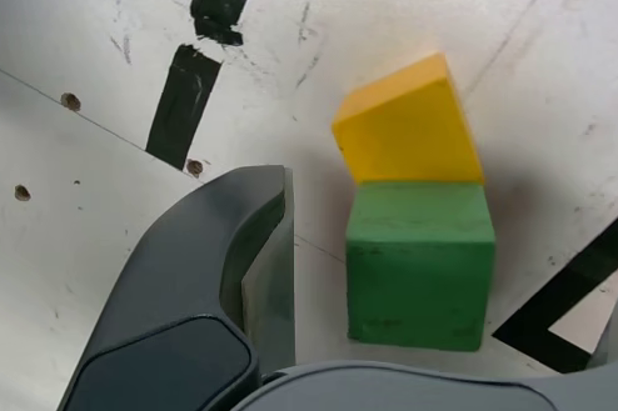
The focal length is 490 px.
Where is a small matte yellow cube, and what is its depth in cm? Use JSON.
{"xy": [399, 129], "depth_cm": 15.7}
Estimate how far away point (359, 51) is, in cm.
18.6
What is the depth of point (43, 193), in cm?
25.8
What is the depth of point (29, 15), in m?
0.21
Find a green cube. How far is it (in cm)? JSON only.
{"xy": [392, 241], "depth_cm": 13.2}
